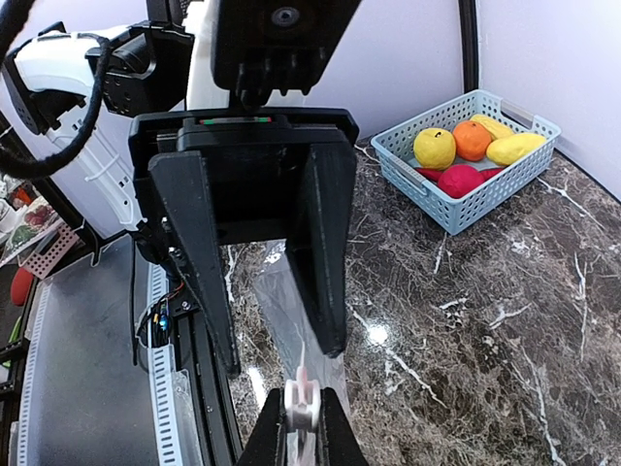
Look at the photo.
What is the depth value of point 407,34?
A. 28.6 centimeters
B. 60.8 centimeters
B. 60.8 centimeters
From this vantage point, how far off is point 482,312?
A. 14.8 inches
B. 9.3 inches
A. 14.8 inches
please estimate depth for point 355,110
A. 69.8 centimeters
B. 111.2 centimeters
A. 69.8 centimeters
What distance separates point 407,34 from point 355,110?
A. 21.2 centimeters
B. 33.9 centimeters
A. 21.2 centimeters
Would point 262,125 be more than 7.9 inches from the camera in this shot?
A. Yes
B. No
B. No
